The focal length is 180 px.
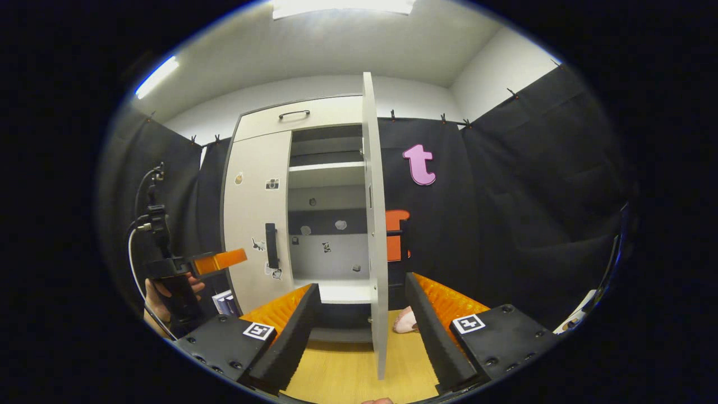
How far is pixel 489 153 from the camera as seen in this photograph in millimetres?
1029

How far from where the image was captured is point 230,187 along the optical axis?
67.4 cm

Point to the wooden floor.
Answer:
[348, 370]

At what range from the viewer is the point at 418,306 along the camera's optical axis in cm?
10.6

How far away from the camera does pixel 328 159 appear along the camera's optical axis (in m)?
0.950

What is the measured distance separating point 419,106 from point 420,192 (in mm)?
1064

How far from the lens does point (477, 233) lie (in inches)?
44.22

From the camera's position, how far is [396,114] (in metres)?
1.437

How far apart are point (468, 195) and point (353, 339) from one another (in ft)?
4.153

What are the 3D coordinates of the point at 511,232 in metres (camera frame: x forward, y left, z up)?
(0.863, -0.998, -0.191)

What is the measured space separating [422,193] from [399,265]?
0.576m

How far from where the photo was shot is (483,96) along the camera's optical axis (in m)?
1.094

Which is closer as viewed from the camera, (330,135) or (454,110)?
(330,135)

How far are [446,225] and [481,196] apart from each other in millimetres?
388

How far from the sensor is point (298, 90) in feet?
4.633

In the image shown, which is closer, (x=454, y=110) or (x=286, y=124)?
(x=286, y=124)

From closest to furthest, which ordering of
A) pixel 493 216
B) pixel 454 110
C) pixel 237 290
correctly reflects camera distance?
pixel 237 290 < pixel 493 216 < pixel 454 110

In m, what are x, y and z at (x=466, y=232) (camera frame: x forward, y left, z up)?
(1.131, -0.768, -0.210)
